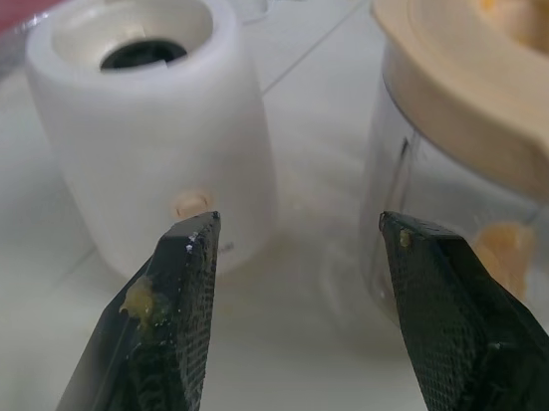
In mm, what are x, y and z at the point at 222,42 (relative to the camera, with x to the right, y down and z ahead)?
(-24, -77, 181)

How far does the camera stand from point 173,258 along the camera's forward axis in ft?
0.228

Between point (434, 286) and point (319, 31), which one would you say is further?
point (319, 31)

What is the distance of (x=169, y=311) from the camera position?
6.0 cm

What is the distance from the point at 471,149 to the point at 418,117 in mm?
19

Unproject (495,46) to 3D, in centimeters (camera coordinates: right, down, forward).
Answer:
(6.0, -4.3, 10.6)

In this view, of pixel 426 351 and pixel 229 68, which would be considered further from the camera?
pixel 229 68

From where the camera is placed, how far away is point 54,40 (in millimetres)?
184

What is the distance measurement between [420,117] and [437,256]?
2.32 inches

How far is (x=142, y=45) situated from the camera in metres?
0.210

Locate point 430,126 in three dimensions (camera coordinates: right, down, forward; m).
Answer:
(0.046, -0.023, 0.115)

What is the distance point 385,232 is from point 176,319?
55 millimetres

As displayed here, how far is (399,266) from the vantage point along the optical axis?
91 millimetres

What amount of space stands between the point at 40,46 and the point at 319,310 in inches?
8.01

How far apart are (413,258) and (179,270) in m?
0.047

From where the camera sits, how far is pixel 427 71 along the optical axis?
0.106m

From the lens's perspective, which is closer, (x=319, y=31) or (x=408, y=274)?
(x=408, y=274)

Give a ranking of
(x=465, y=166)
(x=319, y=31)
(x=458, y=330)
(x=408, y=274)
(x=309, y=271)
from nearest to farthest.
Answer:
(x=458, y=330) < (x=408, y=274) < (x=465, y=166) < (x=309, y=271) < (x=319, y=31)

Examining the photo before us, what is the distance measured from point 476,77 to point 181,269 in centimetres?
8.9

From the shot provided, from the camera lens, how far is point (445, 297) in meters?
0.068

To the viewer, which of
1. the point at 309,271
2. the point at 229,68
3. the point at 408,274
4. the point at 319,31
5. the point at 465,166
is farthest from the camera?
the point at 319,31

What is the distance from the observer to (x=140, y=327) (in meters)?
0.059

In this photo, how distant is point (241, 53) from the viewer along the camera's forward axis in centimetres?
19.9
